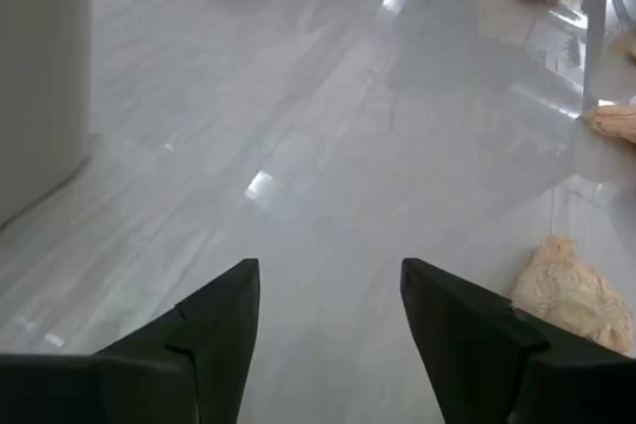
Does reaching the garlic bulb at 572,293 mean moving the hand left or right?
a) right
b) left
a) right

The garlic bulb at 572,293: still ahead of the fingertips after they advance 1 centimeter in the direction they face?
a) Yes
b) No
a) Yes

